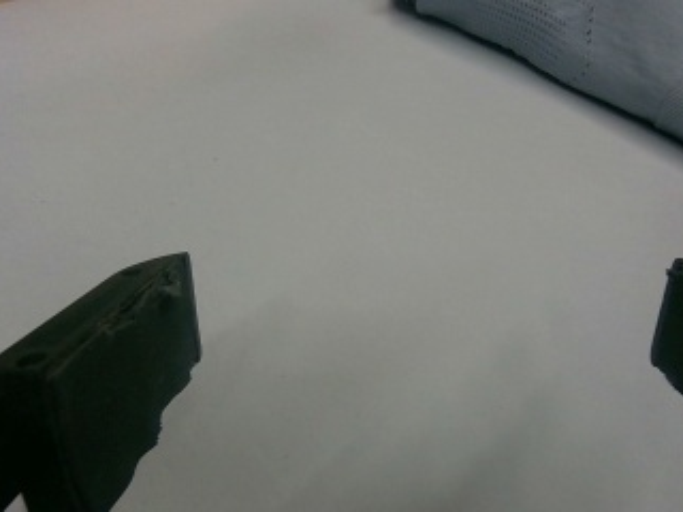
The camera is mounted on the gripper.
Camera-to-garment seen at [666, 65] range (millimeters)? No need to be exact.
Answer:
243 mm
Quick one: depth of the spot at [129, 382] (millimeters)? No need to be exact.
Answer:
71 mm
nearer the camera? the spot at [457, 92] or the spot at [551, 278]
Answer:
the spot at [551, 278]
